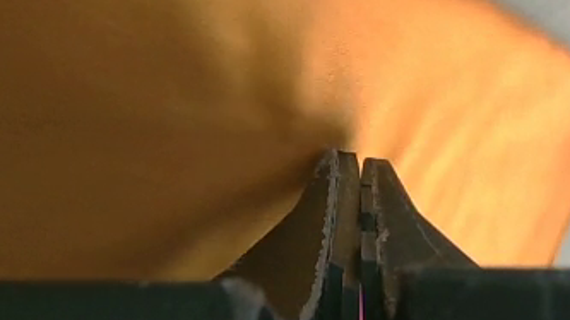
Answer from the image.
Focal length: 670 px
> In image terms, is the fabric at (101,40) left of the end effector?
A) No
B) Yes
B
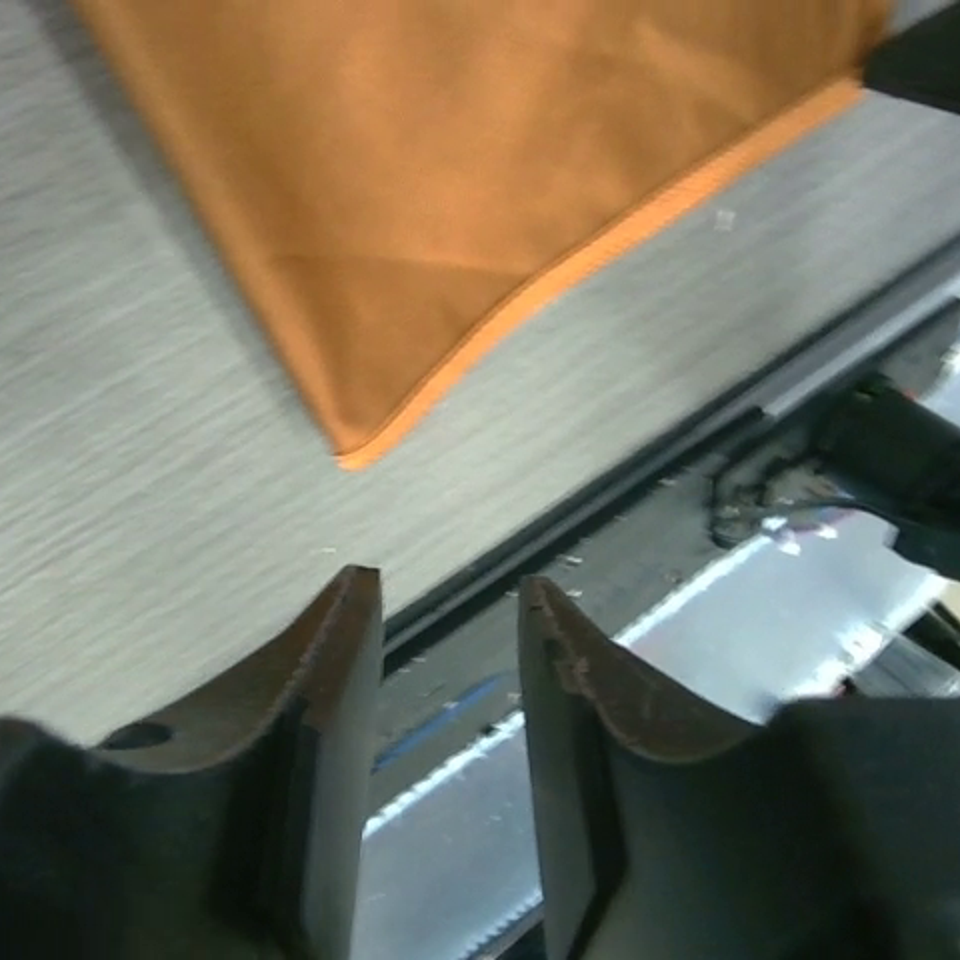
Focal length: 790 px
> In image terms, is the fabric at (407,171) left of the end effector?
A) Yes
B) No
A
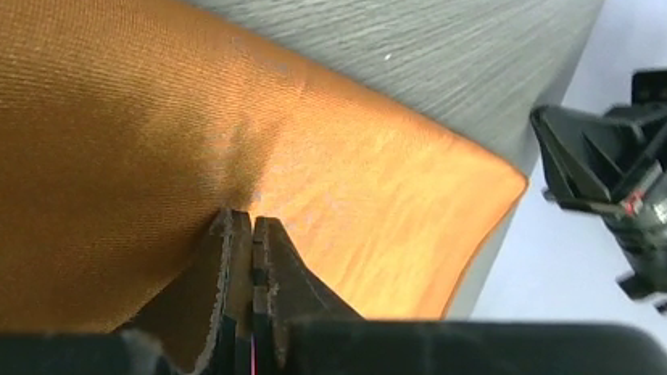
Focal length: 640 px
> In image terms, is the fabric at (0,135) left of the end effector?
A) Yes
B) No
A
